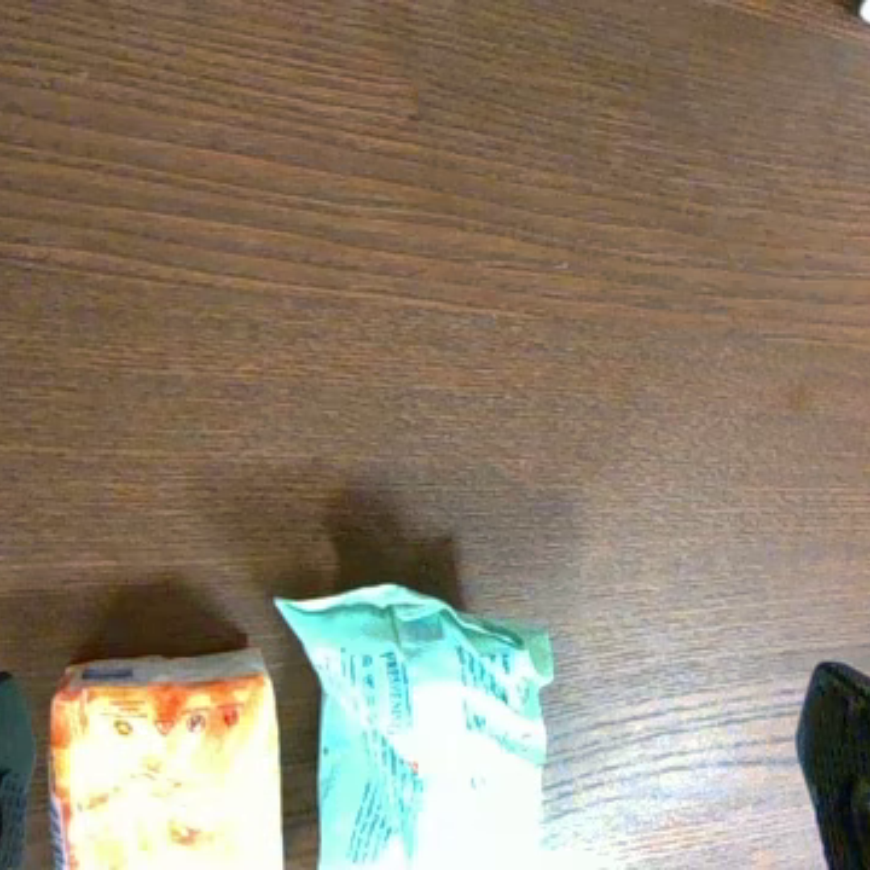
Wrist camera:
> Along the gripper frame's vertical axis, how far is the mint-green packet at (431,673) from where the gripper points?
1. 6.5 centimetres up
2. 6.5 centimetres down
2.
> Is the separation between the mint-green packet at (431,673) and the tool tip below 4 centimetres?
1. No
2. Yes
1.
